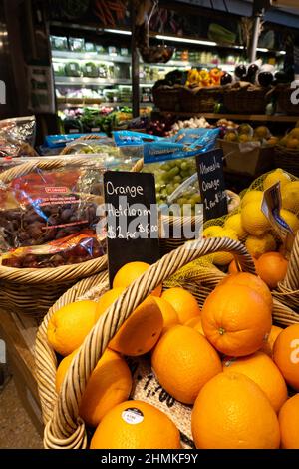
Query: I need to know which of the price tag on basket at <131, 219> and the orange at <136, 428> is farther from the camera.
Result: the price tag on basket
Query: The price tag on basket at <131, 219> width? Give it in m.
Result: 0.078 m
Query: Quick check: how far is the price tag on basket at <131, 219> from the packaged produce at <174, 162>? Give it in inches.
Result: 13.2 in
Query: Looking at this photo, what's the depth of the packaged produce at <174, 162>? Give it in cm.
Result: 95.0 cm
